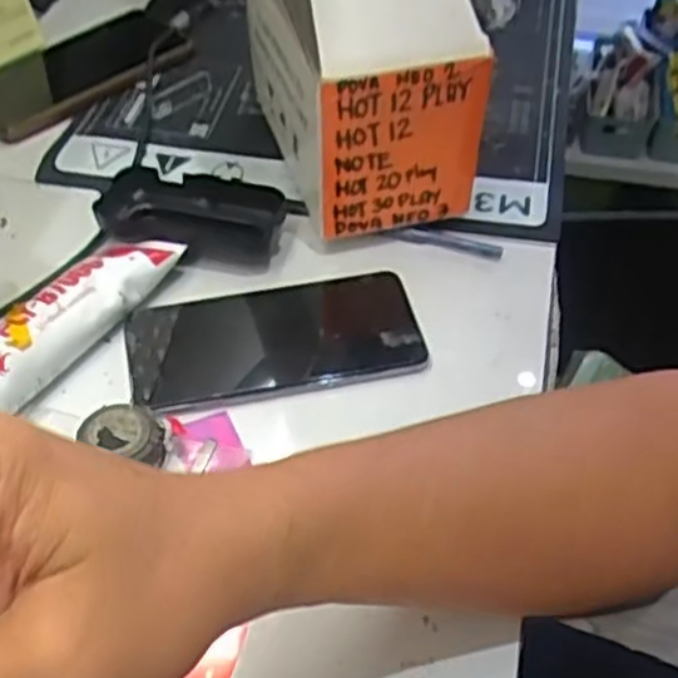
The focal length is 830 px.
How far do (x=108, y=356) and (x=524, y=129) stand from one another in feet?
1.101

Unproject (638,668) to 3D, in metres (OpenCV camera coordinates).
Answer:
(0.201, 0.221, 0.534)

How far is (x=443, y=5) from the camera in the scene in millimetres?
454

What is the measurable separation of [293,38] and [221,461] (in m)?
0.230

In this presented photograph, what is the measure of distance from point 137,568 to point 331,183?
0.322 m

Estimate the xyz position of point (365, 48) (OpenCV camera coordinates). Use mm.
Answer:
(12, -140, 439)

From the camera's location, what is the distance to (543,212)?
1.724ft

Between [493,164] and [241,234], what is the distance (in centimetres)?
17.2

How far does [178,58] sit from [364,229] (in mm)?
244

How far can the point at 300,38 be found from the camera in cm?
45.7

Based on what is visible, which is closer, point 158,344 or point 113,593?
point 113,593

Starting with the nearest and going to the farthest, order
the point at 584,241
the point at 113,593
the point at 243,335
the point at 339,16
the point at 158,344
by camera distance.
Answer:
1. the point at 113,593
2. the point at 339,16
3. the point at 158,344
4. the point at 243,335
5. the point at 584,241

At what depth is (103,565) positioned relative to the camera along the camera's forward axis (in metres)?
0.187

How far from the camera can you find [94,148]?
0.580 metres

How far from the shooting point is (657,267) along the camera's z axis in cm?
103.5

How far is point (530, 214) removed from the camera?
0.528 metres

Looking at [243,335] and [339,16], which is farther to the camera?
[243,335]

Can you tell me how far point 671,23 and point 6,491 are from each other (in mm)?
1533

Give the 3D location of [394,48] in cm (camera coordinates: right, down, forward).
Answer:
(2.7, -14.1, 44.3)

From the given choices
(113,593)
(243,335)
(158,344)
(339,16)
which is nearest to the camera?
(113,593)

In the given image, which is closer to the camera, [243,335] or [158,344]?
[158,344]

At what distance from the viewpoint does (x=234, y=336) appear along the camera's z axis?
0.683m

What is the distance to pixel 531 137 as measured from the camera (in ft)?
2.000
